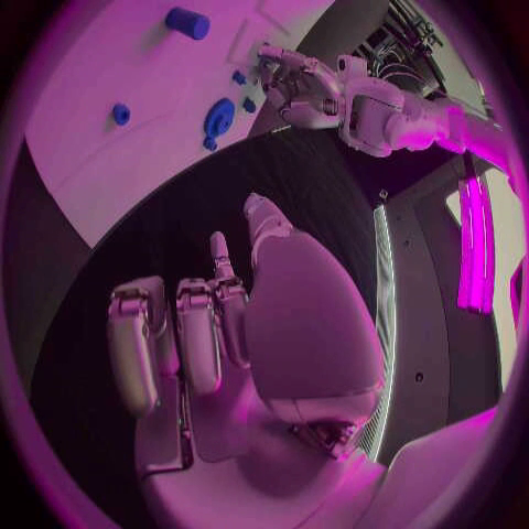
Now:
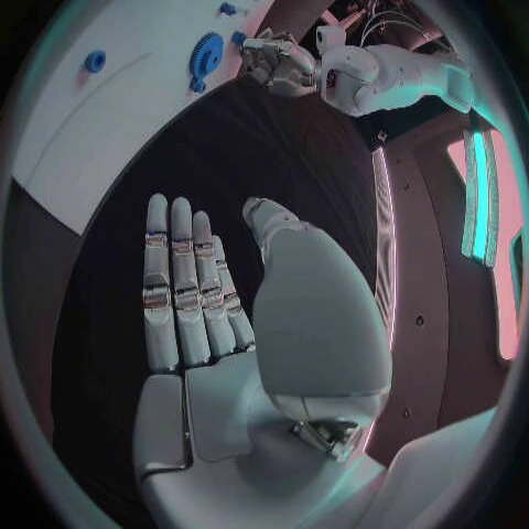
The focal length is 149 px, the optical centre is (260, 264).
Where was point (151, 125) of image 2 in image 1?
[164, 173]
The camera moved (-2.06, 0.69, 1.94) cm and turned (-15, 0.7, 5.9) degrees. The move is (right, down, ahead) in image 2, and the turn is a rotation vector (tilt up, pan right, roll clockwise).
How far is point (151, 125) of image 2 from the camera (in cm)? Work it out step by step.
Same point in image 1: (164, 173)
Lens distortion: too large to triangulate
Estimated depth ≈ 13.8 cm
